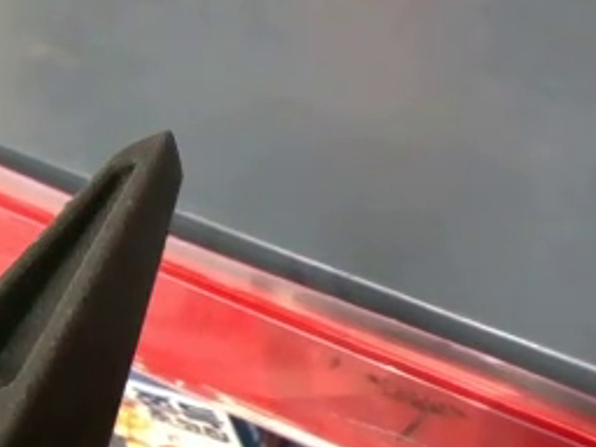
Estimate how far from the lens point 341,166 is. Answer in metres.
Approximately 0.236 m.
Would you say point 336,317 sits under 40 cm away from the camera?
Yes.
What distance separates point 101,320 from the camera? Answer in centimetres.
Approximately 9.8 cm.
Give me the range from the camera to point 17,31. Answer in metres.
Approximately 0.285 m.
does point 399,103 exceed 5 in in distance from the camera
Yes.
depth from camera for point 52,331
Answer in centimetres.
Approximately 8.8 cm.
